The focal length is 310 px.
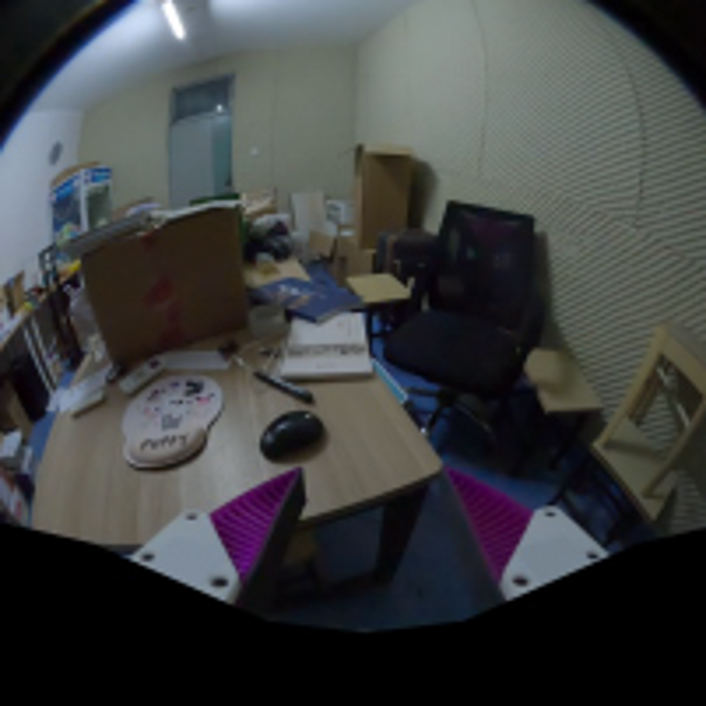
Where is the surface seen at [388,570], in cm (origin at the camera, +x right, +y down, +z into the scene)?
(9.4, 62.6, 71.5)

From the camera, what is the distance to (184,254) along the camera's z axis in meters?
0.605

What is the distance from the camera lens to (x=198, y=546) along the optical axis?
0.245 feet

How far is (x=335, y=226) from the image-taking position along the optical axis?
2.902 m

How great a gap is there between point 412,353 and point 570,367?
73.0 centimetres

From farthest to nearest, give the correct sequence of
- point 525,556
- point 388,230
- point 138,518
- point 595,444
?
1. point 388,230
2. point 595,444
3. point 138,518
4. point 525,556

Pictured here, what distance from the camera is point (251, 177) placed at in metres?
3.228

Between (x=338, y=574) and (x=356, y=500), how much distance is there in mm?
694

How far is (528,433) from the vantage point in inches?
47.76

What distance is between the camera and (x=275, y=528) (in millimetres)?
100

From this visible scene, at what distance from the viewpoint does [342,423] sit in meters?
0.494

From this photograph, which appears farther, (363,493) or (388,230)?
(388,230)

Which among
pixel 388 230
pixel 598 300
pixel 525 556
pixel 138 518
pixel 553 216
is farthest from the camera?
pixel 388 230

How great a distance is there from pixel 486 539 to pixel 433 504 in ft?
3.622

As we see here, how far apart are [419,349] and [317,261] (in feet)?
8.351

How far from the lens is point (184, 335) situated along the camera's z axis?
2.304 feet

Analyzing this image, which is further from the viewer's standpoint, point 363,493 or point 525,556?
point 363,493

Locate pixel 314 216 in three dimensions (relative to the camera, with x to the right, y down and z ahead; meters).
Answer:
(-0.471, -1.626, 3.386)

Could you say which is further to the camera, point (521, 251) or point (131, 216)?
point (521, 251)

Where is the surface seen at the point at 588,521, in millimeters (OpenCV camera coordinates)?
(957, 698, 815)

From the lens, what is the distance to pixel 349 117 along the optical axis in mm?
3135

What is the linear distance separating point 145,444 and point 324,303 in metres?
0.566

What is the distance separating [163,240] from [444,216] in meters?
1.254
